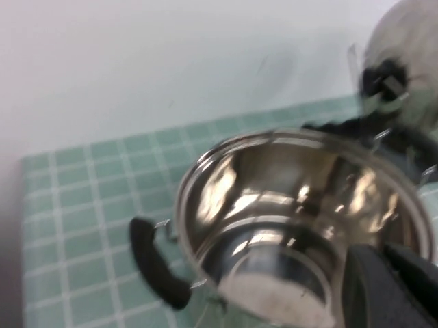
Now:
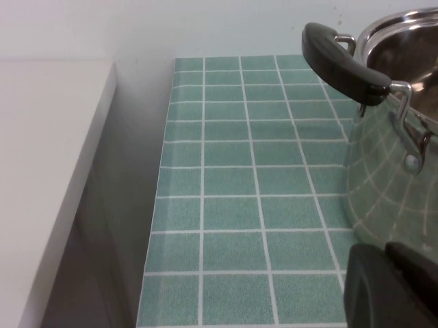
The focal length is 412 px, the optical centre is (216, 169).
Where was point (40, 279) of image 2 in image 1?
out of view
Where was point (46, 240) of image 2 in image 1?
out of view
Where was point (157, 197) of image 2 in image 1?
out of view
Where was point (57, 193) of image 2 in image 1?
out of view
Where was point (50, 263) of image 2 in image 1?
out of view
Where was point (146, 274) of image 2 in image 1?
out of view
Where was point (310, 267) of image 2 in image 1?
out of view
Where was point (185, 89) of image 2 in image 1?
[41, 199]
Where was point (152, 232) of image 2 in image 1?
out of view
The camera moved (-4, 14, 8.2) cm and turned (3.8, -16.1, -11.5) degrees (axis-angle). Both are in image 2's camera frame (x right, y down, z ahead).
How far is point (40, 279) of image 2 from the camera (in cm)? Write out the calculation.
Match in image 1: out of view, so can't triangulate
Depth ~ 29.4 cm
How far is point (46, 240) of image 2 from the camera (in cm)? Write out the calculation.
Match in image 1: out of view, so can't triangulate
Depth ~ 31.3 cm
